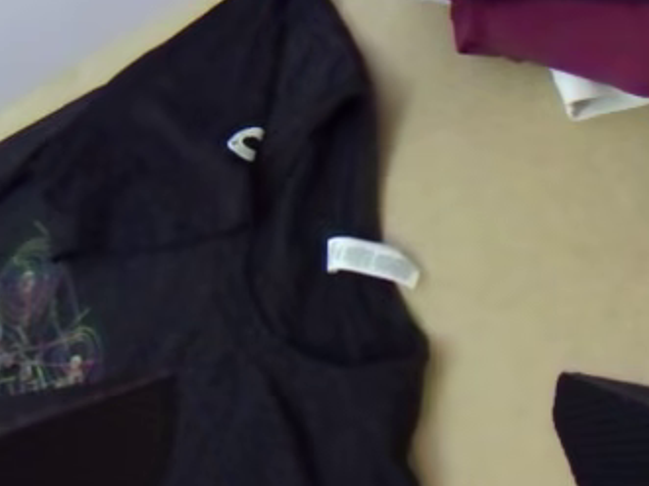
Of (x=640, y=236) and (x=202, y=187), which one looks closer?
(x=640, y=236)

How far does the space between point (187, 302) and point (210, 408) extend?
0.066m

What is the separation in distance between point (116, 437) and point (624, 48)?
0.274m

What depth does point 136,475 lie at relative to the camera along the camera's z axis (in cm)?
9.0

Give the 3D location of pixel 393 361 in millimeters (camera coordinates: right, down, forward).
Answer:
(31, 54, 304)

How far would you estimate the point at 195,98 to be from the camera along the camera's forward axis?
439 mm

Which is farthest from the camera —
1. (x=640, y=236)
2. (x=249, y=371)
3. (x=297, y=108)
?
(x=297, y=108)

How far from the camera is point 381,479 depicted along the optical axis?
0.924 ft

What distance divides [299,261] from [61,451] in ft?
0.920

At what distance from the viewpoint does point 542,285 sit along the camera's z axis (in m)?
0.297

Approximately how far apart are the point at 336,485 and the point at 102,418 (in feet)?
0.757

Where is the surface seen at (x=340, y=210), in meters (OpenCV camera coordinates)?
(0.008, -0.017, 0.357)

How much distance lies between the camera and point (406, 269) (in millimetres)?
328

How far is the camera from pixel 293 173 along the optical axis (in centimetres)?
37.5

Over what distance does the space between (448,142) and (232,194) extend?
4.96 inches

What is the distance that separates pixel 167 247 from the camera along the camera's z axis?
15.69 inches

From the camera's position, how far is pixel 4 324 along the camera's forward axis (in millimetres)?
441

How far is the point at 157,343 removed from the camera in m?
0.371

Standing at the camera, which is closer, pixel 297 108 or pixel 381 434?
pixel 381 434

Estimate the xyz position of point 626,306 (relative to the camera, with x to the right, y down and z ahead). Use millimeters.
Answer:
(132, 29, 275)

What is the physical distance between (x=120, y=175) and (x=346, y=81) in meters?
0.170

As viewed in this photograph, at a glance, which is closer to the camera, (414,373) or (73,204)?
(414,373)

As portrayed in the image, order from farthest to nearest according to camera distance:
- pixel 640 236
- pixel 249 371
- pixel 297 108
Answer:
pixel 297 108
pixel 249 371
pixel 640 236
